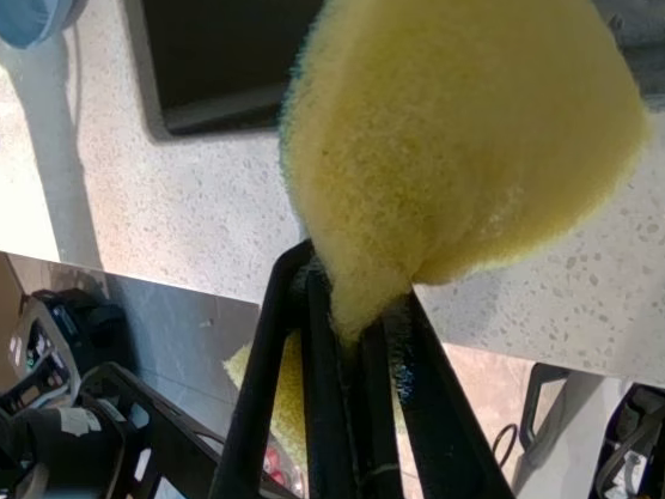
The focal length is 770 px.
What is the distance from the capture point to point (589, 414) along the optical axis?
1.059 m

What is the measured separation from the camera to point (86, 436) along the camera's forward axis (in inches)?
24.65

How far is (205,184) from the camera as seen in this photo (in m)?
0.477

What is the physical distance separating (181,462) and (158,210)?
8.69 inches

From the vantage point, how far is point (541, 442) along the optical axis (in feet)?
3.698

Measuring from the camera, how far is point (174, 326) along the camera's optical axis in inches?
95.36

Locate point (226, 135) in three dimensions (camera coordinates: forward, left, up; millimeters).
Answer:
(458, 64, 67)

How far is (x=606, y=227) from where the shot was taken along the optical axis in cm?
28.6

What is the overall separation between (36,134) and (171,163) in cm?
21.6

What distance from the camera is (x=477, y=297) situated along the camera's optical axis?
1.105ft

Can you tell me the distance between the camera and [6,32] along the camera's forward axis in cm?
60.0

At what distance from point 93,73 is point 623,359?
416 millimetres

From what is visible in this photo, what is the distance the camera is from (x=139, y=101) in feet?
1.686

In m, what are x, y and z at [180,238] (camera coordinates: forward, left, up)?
(0.512, 0.103, 0.007)

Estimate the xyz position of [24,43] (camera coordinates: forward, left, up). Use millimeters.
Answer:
(585, 238, 158)

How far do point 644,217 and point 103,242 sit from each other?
1.412ft

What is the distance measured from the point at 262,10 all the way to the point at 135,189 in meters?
0.158
